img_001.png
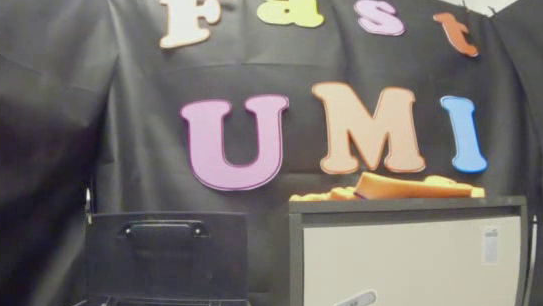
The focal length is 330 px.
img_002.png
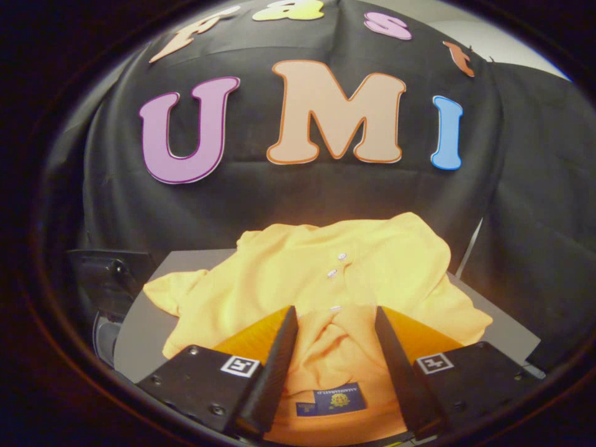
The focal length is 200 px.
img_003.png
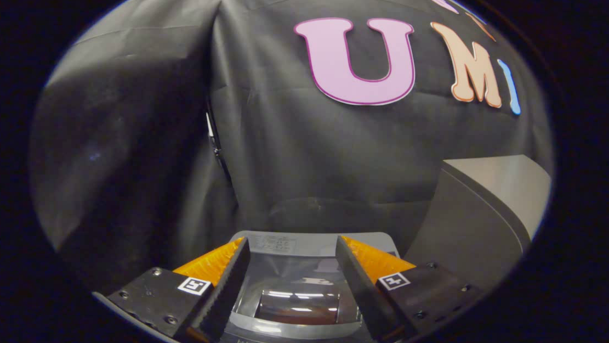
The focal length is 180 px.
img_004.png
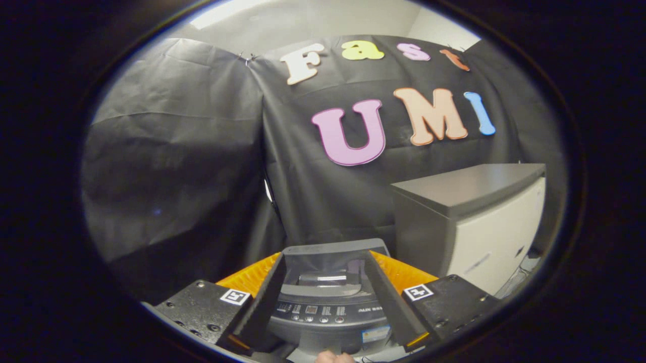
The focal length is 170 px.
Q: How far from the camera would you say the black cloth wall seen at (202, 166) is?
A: 336 mm
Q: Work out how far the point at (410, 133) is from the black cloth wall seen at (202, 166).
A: 582 mm
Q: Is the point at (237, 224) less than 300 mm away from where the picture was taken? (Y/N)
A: N
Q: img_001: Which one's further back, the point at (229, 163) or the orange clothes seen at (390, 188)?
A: The point at (229, 163)
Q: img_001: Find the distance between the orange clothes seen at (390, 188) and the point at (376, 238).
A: 74 mm
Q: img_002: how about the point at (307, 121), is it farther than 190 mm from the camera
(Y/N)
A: Y
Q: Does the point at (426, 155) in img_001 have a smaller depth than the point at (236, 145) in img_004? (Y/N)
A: N
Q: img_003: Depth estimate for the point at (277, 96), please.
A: 272 mm
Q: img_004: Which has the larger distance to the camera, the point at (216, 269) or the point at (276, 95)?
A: The point at (276, 95)
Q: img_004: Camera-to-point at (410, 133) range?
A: 413 mm
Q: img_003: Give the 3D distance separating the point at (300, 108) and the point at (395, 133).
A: 169 mm
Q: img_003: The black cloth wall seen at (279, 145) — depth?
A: 306 mm
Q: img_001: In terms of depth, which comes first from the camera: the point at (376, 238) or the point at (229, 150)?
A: The point at (376, 238)
